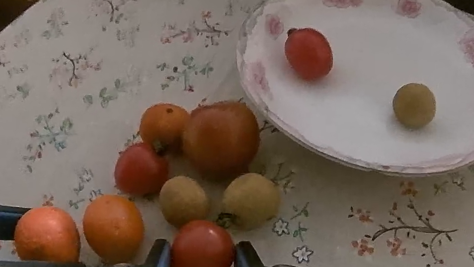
Query: In a mirror-image copy of this picture, where would the small brown fruit at (414, 102) be relative to the large reddish fruit at (221, 133): right or left?
Result: left
Query: In a mirror-image copy of this photo, is the large reddish fruit at (221, 133) to the left or right of the small brown fruit at (414, 102)?
Result: right
